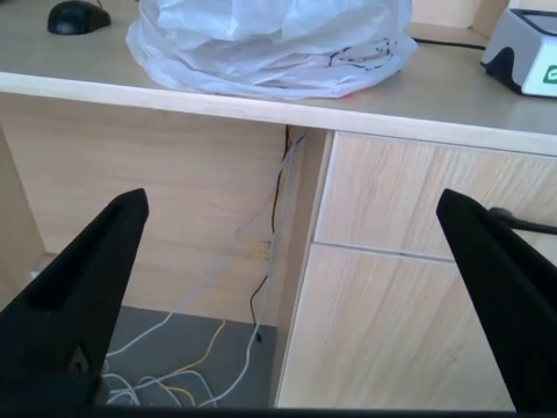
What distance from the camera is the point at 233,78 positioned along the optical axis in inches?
12.18

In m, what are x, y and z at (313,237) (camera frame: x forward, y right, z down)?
(0.391, 0.035, 0.030)

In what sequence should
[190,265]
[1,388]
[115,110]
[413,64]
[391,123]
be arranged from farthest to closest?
[190,265]
[115,110]
[413,64]
[391,123]
[1,388]

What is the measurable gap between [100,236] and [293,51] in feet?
0.81

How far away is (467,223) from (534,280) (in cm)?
2.5

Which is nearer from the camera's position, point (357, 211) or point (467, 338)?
point (357, 211)

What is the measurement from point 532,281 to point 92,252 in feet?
0.36

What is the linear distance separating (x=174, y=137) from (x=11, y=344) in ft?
2.86

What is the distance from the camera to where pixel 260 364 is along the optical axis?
3.712 ft

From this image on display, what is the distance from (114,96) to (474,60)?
380mm

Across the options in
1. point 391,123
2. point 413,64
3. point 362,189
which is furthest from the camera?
point 413,64

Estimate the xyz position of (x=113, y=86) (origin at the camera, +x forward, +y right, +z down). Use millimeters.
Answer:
(291, -131, -96)

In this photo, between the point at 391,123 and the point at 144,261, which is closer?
the point at 391,123

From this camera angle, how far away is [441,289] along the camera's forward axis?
39.9 cm

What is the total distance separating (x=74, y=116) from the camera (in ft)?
2.88

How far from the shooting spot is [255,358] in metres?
1.14

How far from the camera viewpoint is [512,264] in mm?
94

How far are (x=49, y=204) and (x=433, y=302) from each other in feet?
3.44

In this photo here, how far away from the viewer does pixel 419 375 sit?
507mm

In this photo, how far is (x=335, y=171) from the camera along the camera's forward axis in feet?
1.08

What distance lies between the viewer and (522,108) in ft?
1.05

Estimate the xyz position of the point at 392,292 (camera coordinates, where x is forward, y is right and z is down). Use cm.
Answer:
(41.1, 12.3, 9.1)

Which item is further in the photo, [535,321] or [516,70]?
[516,70]
